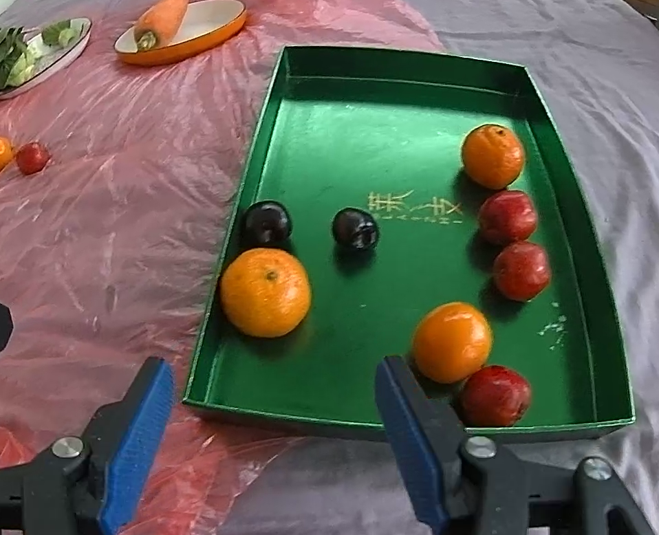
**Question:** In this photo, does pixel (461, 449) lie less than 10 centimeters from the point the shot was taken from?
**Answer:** yes

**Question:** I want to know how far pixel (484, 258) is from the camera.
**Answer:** 24.2 centimeters

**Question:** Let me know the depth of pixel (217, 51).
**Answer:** 38.9 centimeters

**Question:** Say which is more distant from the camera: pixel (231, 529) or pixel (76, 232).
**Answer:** pixel (76, 232)

